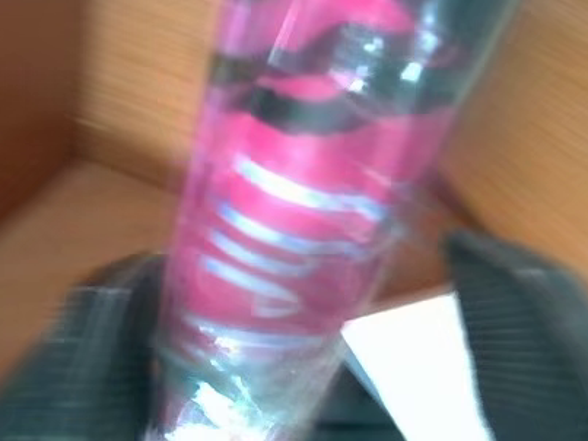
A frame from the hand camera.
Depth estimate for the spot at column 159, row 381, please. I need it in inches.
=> approximately 3.2 inches
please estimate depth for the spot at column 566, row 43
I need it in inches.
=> approximately 9.0 inches
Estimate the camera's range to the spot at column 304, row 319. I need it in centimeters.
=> approximately 7.8 centimeters
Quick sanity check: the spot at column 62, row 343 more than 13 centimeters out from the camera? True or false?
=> false
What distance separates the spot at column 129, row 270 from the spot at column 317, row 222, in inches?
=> approximately 1.0 inches
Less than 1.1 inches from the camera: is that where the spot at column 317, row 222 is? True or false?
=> false
